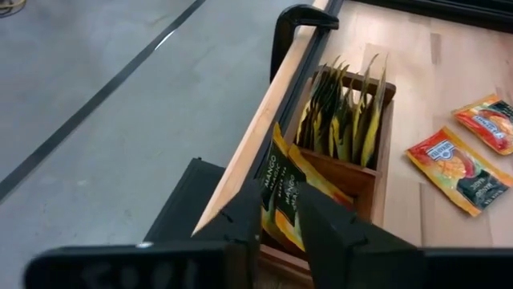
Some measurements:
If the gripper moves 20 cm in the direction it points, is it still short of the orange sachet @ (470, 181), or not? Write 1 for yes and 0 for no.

0

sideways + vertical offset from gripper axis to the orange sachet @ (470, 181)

18.3 cm right, 5.4 cm down

